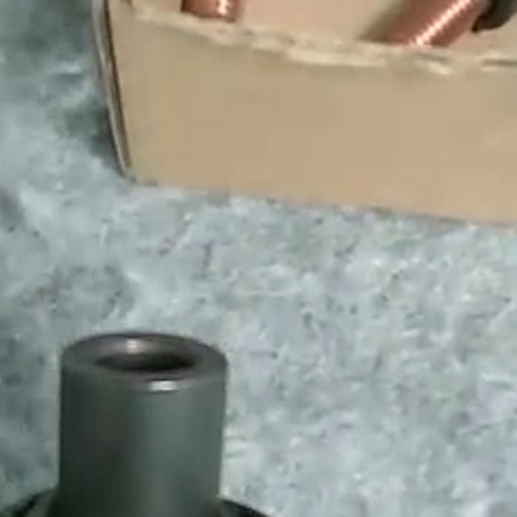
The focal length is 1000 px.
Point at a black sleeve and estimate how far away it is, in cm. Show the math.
Location: (143, 422)
Opposite edges: (55, 499), (219, 507)
Size in pixels = √((219 − 55)² + (507 − 499)²) = 164 px
True size ≈ 1.8 cm
Depth = focal length × true size / size in pixels = 1000 × 1.8 / 164 = 11.0 cm
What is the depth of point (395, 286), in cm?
16.8
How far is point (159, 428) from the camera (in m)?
0.104
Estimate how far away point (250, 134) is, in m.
0.155
